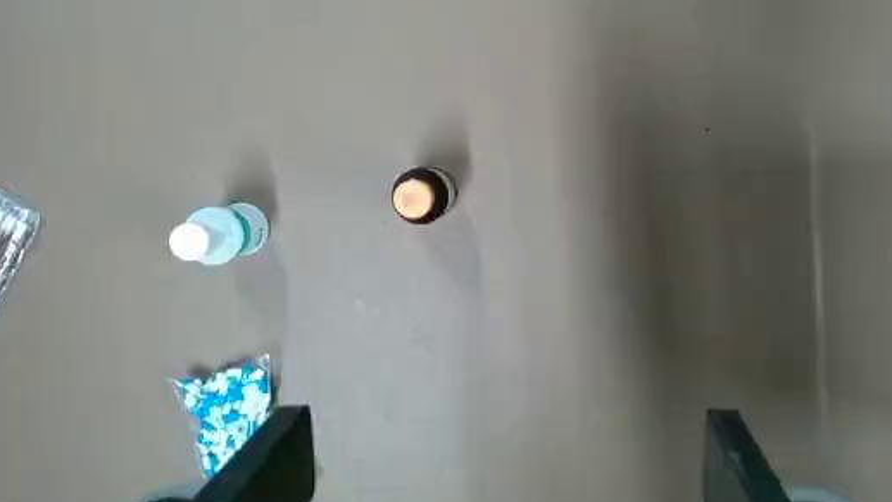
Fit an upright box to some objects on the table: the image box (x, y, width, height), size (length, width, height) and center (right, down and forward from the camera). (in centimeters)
- white bottle: [169, 204, 100, 62]; [4.1, 3.7, 10.1]; [-17.6, -1.6, 58.0] cm

